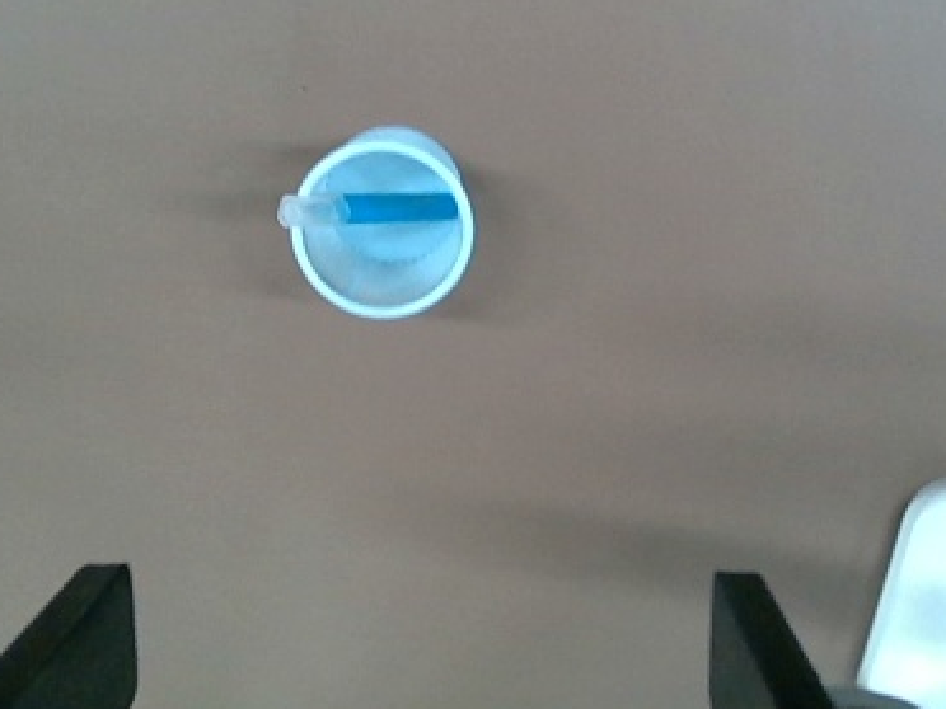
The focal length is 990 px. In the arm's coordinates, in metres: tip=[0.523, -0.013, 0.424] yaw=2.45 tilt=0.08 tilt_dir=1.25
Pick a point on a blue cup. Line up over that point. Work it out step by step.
Blue cup: at (377, 285)
Spot straight below the gripper: (451, 209)
Offset right in the image ≈ -0.040 m
Offset up in the image ≈ -0.036 m
Image right, in the arm's axes = (cos(yaw), sin(yaw)) = (cos(2.45), sin(2.45)) = (-0.770, 0.638)
Image up, in the arm's axes = (-sin(yaw), cos(yaw)) = (-0.638, -0.770)
Move = offset right × image right + offset up × image up = -0.040 × (-0.770, 0.638) + (-0.036) × (-0.638, -0.770) = (0.054, 0.002) m
Goal = tip + move = (0.523, -0.013) + (0.054, 0.002) = (0.577, -0.011) m
Distance to move = √(0.054² + 0.002²) = 0.054 m
Lined up before moving (within 0.02 m)? 0.054 ≥ 0.02, so no
